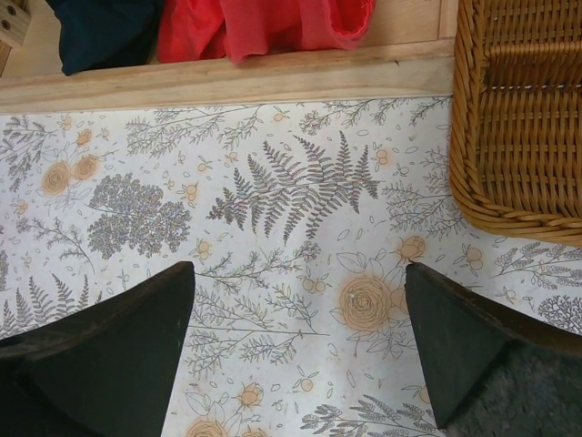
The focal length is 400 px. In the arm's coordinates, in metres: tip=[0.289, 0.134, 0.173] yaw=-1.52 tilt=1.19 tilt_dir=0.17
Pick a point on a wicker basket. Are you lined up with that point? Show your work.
Wicker basket: at (566, 150)
Going straight down, the gripper lands at: (366, 305)
Offset right in the image ≈ 0.152 m
Offset up in the image ≈ 0.105 m
Image right, in the arm's axes = (cos(yaw), sin(yaw)) = (cos(-1.52), sin(-1.52)) = (0.051, -0.999)
Image up, in the arm's axes = (-sin(yaw), cos(yaw)) = (0.999, 0.051)
Move = offset right * image right + offset up * image up = 0.152 * (0.051, -0.999) + 0.105 * (0.999, 0.051) = (0.113, -0.146) m
Goal = tip + move = (0.289, 0.134) + (0.113, -0.146) = (0.402, -0.012) m
Length of the move = sqrt(0.113^2 + (-0.146)^2) = 0.185 m
Lined up (within 0.02 m)? 0.185 >= 0.02, so no
